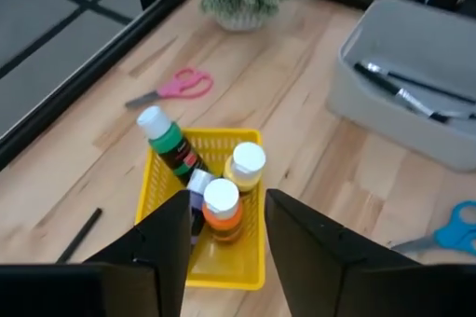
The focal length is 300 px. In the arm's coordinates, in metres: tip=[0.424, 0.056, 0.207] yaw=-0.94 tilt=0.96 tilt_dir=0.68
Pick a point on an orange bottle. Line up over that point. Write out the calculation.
Orange bottle: pixel (222, 208)
Spot straight below the gripper: (234, 288)
Gap right in the image ≈ -0.007 m
Gap up in the image ≈ 0.047 m
Image right, in the arm's axes = (cos(yaw), sin(yaw)) = (cos(-0.94), sin(-0.94)) = (0.590, -0.808)
Image up, in the arm's axes = (-sin(yaw), cos(yaw)) = (0.808, 0.590)
Move = gap right · image right + gap up · image up = -0.007 · (0.590, -0.808) + 0.047 · (0.808, 0.590) = (0.034, 0.033) m
Target = tip + move = (0.424, 0.056) + (0.034, 0.033) = (0.458, 0.089) m
Length of the move = √(0.034² + 0.033²) = 0.047 m
Already lined up (within 0.02 m)? 0.047 ≥ 0.02, so no
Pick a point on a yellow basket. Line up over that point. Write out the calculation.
Yellow basket: pixel (156, 182)
Spot straight below the gripper: (234, 288)
Gap right in the image ≈ -0.073 m
Gap up in the image ≈ 0.103 m
Image right, in the arm's axes = (cos(yaw), sin(yaw)) = (cos(-0.94), sin(-0.94)) = (0.590, -0.808)
Image up, in the arm's axes = (-sin(yaw), cos(yaw)) = (0.808, 0.590)
Move = gap right · image right + gap up · image up = -0.073 · (0.590, -0.808) + 0.103 · (0.808, 0.590) = (0.040, 0.120) m
Target = tip + move = (0.424, 0.056) + (0.040, 0.120) = (0.464, 0.176) m
Length of the move = √(0.040² + 0.120²) = 0.126 m
Already lined up (within 0.02 m)? 0.126 ≥ 0.02, so no
